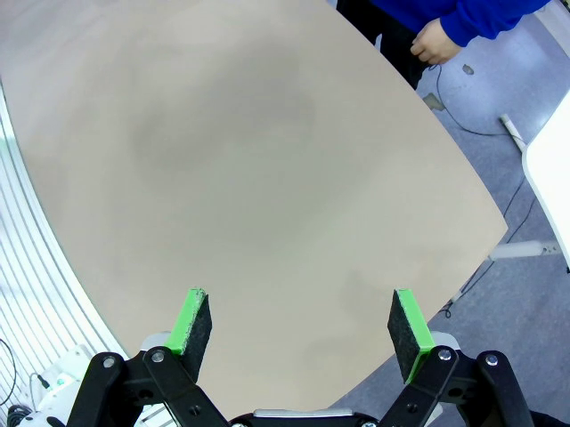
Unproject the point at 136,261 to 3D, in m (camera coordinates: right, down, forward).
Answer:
(-0.203, 0.055, 0.409)

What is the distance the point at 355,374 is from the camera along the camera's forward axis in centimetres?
41.8

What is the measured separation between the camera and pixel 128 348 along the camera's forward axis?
39.0 centimetres

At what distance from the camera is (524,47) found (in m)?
1.73

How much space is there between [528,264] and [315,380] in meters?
1.76

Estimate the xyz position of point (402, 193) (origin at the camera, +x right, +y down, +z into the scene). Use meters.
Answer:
(0.176, -0.042, 0.461)

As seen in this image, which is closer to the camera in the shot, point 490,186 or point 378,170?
point 378,170

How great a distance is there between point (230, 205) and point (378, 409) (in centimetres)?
138.5

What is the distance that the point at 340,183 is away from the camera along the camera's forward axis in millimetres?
453

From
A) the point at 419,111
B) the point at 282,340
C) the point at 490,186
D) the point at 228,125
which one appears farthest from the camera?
the point at 490,186

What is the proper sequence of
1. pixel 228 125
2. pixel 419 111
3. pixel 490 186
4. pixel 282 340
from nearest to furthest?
pixel 282 340 → pixel 228 125 → pixel 419 111 → pixel 490 186

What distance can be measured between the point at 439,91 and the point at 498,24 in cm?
126.7

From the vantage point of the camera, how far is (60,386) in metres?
0.45

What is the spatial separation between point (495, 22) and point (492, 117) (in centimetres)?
145.5

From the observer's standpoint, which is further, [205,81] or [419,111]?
[419,111]

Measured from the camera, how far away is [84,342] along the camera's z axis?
516mm

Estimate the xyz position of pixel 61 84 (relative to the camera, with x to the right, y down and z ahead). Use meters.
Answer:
(-0.391, -0.241, 0.430)

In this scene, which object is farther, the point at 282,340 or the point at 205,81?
the point at 205,81

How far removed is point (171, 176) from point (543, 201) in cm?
70.6

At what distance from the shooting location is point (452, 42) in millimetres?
539

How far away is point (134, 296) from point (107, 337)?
215 millimetres

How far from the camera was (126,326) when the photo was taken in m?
0.40

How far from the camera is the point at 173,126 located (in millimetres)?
440
